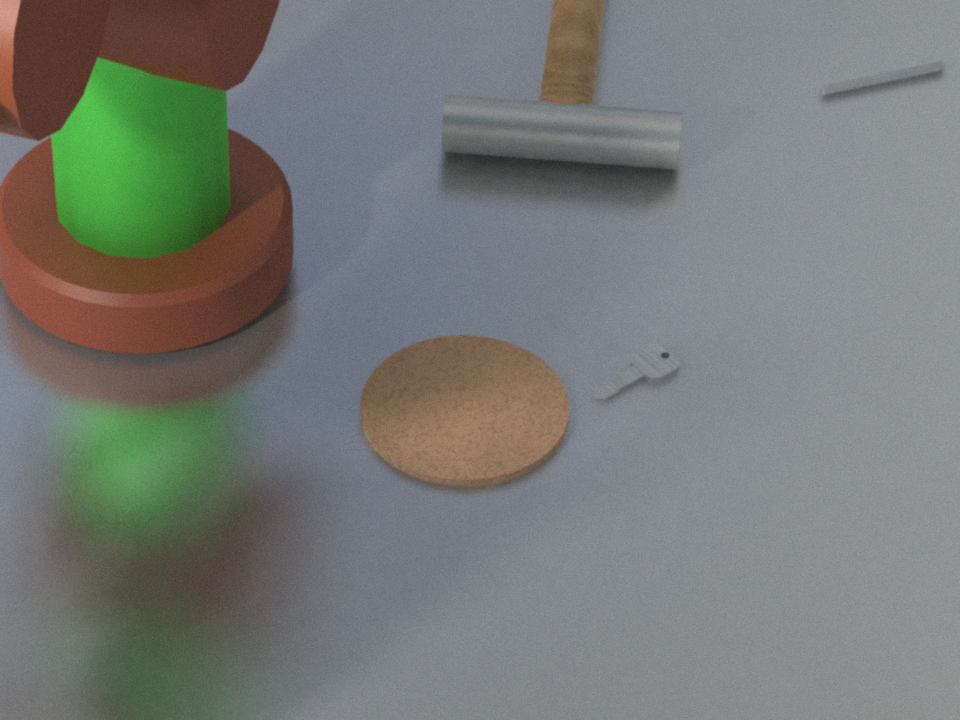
If I'm looking through this camera, how far away is the coaster at (464, 410)? [metres] No need to be exact.
Answer:
~1.6 metres
If I'm looking through this camera, how far away is pixel (520, 491)? [metres] No need to be exact.
Answer:
~1.6 metres
If I'm looking through this camera, how far away is pixel (832, 331)? [metres] No need to be exact.
Answer:
~1.6 metres
If I'm looking through this camera, how far away is pixel (81, 239)? [metres] No need to be exact.
Answer:
~1.6 metres
If I'm looking through this camera, how far away is pixel (566, 44)? [metres] No need to be exact.
Answer:
~1.7 metres
If I'm looking through this camera, how far away is the hammer at (564, 109)? [metres] No need to be exact.
Answer:
~1.7 metres
distance from camera to pixel (19, 151)? [metres] No need to be exact.
Answer:
~1.7 metres
In the actual world, the coaster at (464, 410) is how far from the hammer at (564, 109)? [metres] No need to be exact.
Answer:
~0.2 metres
